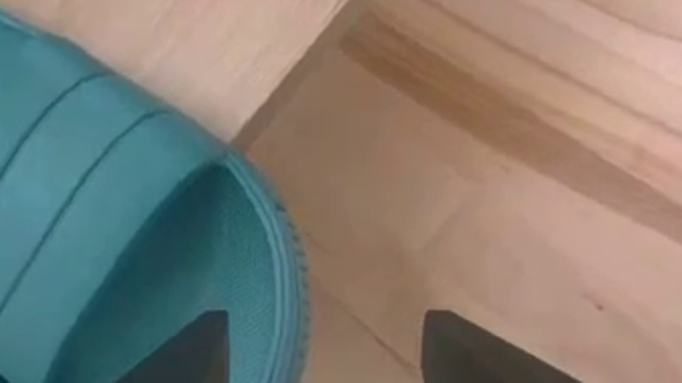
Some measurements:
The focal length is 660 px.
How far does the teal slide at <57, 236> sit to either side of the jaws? left 0.074 meters
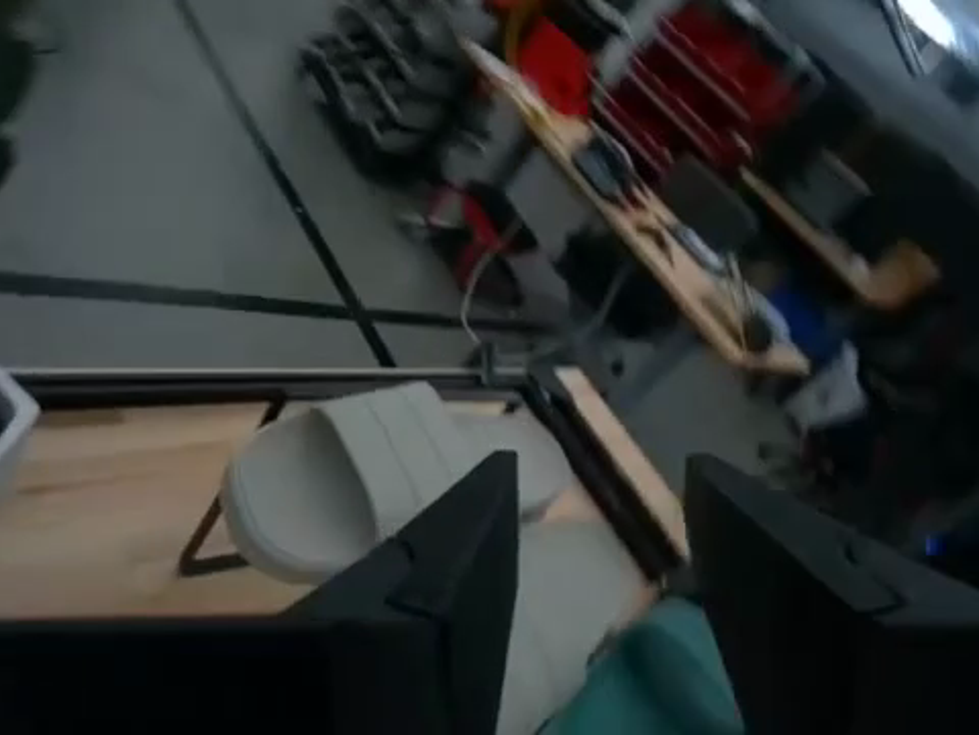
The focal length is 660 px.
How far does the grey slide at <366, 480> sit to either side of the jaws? left 0.103 meters
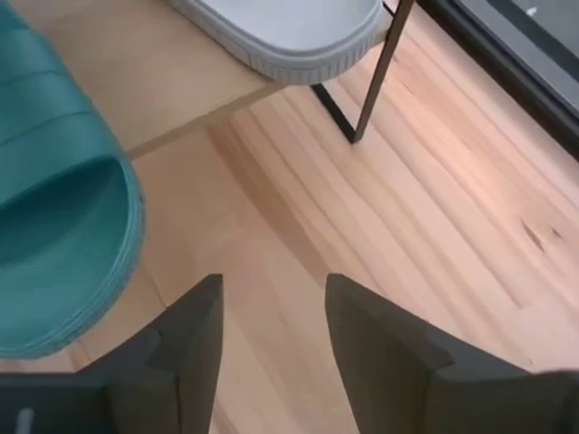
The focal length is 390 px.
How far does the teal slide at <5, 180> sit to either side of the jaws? left 0.112 meters
